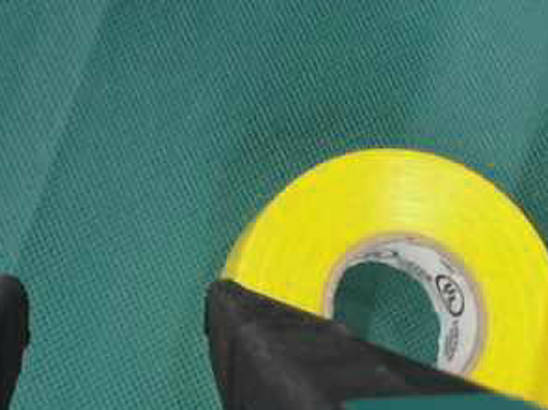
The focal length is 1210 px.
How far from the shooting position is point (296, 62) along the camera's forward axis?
28.6cm

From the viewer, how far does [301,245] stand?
10.01 inches

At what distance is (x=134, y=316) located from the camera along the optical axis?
10.23 inches

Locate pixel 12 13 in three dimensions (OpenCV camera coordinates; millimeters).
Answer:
(-59, -43, 270)

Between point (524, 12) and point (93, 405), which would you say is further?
point (524, 12)

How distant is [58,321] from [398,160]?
0.266 feet

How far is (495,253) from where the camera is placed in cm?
26.6

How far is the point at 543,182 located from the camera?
0.29m

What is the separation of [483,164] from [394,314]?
0.144 ft

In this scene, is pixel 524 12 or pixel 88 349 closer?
pixel 88 349

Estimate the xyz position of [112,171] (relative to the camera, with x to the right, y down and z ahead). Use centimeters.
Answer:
(-3.6, -0.7, 26.7)

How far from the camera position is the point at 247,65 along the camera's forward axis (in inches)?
11.10

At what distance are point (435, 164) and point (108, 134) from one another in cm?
7.2

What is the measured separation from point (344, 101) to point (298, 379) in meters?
0.18

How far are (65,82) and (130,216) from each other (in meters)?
0.03

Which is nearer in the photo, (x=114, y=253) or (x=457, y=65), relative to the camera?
(x=114, y=253)

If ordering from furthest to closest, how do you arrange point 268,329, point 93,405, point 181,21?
point 181,21 → point 93,405 → point 268,329

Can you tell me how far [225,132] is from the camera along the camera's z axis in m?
0.28

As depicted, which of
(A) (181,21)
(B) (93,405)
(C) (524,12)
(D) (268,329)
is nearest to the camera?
(D) (268,329)

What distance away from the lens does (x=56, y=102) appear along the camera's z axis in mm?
267

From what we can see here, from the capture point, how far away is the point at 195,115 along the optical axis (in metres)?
0.28

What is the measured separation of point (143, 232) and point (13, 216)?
2.9 centimetres

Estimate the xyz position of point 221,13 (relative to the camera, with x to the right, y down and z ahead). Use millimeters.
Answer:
(-12, -44, 284)
